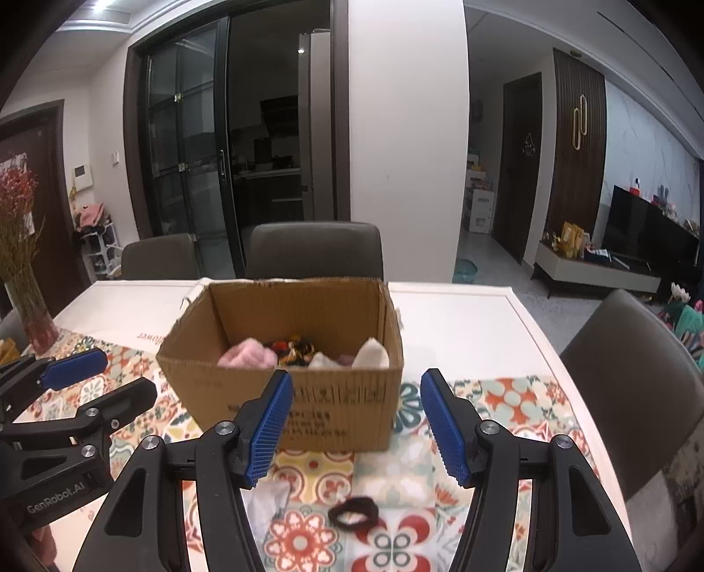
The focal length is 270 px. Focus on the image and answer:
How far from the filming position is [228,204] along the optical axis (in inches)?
56.89

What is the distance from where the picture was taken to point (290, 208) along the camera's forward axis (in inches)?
128.23

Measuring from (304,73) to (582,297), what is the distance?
9.521 feet

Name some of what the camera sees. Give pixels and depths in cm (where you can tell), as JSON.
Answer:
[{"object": "white tabletop", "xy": [467, 326], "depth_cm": 48.9}, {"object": "cream cloth", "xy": [372, 354], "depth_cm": 27.9}, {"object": "small white cloth", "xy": [269, 502], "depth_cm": 21.3}, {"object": "black hair tie", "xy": [353, 513]}, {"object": "open cardboard box", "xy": [308, 396], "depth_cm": 21.7}]

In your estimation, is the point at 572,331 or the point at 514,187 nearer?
the point at 572,331

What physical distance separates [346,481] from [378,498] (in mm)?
41

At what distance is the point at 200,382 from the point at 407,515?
24.7 cm

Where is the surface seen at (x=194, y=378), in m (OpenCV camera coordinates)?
(-0.148, 0.069, 0.210)

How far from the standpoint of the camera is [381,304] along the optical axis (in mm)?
326

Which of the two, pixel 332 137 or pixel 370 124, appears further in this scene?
pixel 332 137

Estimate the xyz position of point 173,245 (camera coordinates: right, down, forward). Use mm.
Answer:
(-569, -179, 691)

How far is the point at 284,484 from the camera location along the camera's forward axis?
0.783 feet

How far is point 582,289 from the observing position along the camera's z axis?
6.142 ft

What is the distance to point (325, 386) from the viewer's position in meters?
0.21

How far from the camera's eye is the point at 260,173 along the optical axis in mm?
3042

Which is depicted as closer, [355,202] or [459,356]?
[459,356]

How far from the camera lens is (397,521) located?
0.695 feet

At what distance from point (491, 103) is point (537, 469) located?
410.4cm
